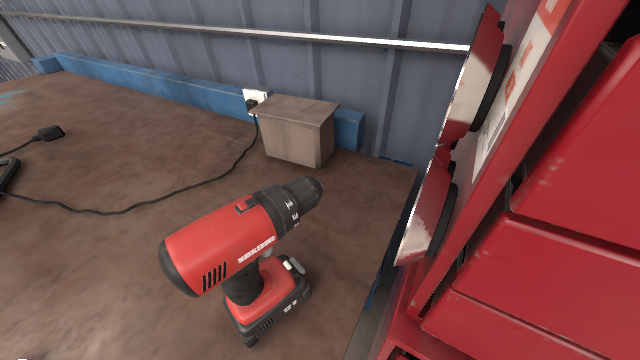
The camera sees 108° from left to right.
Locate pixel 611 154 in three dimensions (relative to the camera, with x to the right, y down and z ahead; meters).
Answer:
(0.108, -0.009, 0.087)

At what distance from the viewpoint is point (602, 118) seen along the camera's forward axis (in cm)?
8.2

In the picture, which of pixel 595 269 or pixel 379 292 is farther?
pixel 379 292

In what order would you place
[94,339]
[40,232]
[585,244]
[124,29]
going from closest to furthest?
[585,244] → [94,339] → [40,232] → [124,29]

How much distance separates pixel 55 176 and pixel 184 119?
0.392 metres

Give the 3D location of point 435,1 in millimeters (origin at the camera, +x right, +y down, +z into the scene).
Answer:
(235, -364, 478)

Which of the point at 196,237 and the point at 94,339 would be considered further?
the point at 94,339

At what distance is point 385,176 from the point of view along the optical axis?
602mm

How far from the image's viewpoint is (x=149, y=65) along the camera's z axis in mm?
1106

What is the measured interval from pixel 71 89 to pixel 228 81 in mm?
938

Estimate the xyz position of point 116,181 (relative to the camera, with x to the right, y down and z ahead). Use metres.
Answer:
(-0.548, 0.004, 0.631)

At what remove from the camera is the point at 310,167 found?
2.105 ft

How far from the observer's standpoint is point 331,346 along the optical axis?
33.6cm

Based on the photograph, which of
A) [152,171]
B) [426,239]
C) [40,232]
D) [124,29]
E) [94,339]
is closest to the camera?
[426,239]

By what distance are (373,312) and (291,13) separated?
129.9 cm

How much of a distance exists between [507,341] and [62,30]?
225.4 centimetres

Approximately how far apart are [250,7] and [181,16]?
0.339 meters

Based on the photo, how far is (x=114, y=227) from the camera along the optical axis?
0.514 meters

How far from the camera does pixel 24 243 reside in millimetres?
493

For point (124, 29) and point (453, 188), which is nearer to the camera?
point (453, 188)

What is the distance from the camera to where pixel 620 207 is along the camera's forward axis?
95 millimetres

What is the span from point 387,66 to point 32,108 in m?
1.495

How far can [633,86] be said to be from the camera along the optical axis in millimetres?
74
